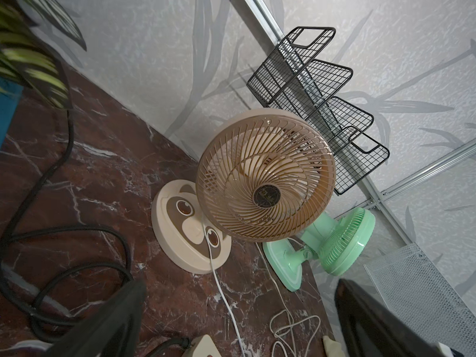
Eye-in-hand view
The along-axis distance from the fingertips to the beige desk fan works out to 225 mm.
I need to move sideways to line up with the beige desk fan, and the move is 34 mm right.
